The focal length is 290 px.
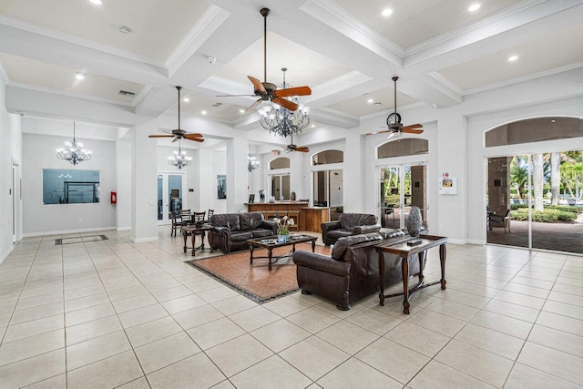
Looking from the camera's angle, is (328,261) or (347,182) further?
(347,182)

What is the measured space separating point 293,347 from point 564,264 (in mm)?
5726

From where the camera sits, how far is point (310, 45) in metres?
4.16

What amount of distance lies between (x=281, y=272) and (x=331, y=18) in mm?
3895

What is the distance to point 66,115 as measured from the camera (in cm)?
687

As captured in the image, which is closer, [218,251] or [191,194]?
[218,251]

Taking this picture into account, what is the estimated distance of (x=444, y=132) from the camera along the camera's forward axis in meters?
7.49

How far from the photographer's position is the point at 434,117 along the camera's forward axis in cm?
770

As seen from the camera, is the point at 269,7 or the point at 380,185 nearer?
the point at 269,7

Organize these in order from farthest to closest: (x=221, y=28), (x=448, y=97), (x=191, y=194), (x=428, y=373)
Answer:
(x=191, y=194) → (x=448, y=97) → (x=221, y=28) → (x=428, y=373)

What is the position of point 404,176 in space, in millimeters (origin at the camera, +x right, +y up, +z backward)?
(3484, 564, -8859)

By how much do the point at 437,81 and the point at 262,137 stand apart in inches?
244

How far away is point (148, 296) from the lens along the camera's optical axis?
393 cm

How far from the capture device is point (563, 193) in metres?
6.29

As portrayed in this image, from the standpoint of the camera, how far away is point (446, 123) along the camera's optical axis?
293 inches

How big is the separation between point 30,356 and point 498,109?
8.98 m

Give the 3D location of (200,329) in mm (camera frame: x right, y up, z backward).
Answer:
(-948, -1410, -2992)

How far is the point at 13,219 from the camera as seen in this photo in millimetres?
7570

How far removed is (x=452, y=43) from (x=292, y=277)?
4.42 m

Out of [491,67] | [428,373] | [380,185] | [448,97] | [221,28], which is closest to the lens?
[428,373]

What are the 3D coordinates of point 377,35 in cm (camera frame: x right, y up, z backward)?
(132, 244, -440)

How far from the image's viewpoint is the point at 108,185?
1077 cm

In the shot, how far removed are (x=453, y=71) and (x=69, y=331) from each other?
24.3ft
